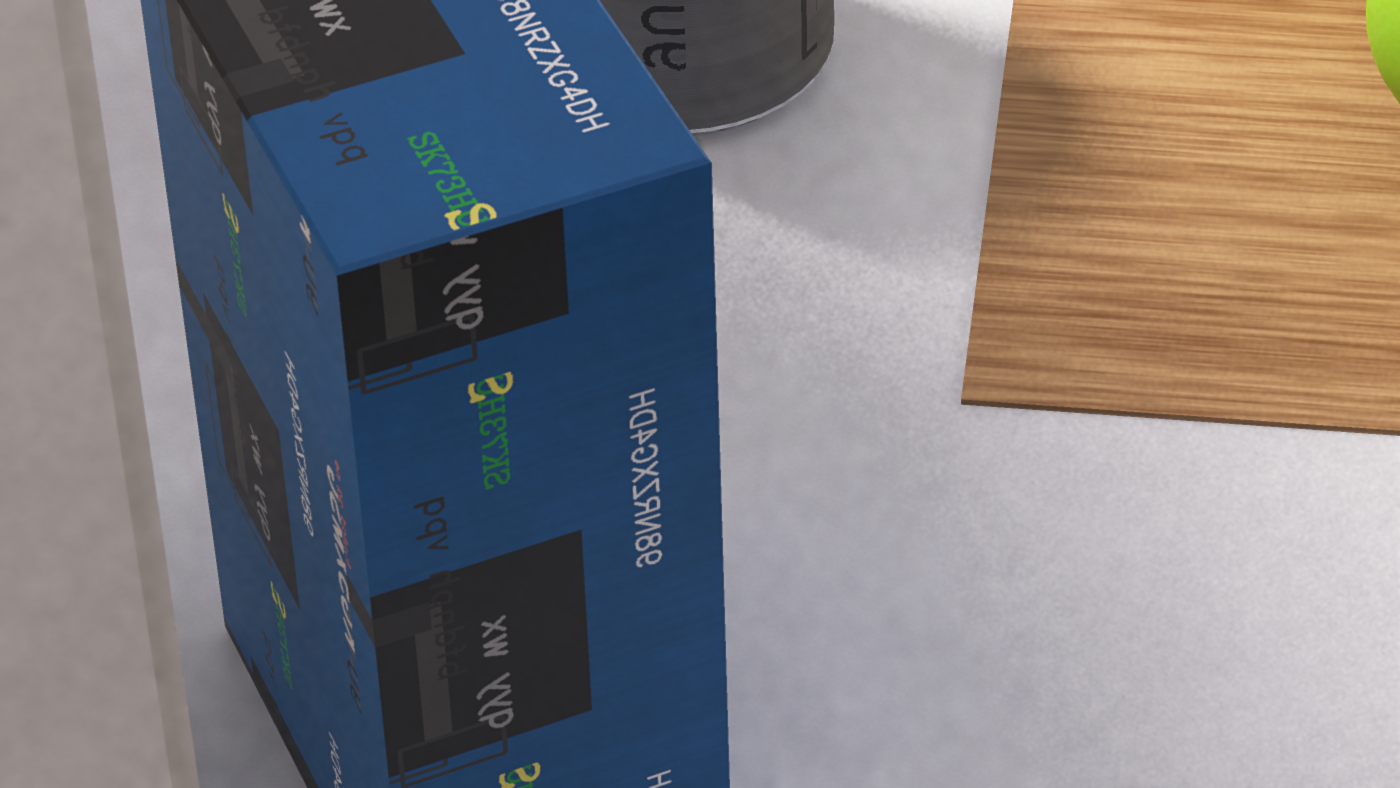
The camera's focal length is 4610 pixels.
- distance camera to the point at (335, 185): 690 mm
- the point at (386, 328) range from camera: 687 mm
- camera-to-point at (195, 450) distance: 888 mm
- more distant: the point at (299, 649) or the point at (768, 251): The point at (768, 251)
- depth at the point at (1065, 46): 970 mm
